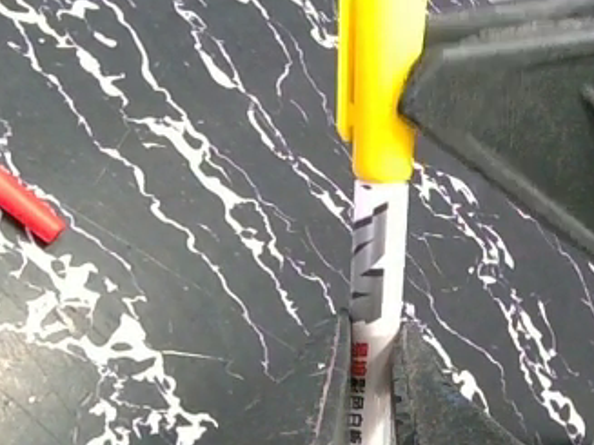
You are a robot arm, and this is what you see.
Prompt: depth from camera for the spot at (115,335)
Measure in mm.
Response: 318 mm from the camera.

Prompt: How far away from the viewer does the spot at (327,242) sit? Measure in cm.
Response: The depth is 41.2 cm.

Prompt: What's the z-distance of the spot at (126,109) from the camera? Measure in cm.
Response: It's roughly 37.5 cm from the lens.

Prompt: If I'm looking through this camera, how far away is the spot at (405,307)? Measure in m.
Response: Estimated at 0.423 m.

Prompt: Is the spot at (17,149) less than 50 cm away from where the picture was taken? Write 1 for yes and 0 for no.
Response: 1

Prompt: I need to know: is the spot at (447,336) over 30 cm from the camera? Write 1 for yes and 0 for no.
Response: 1

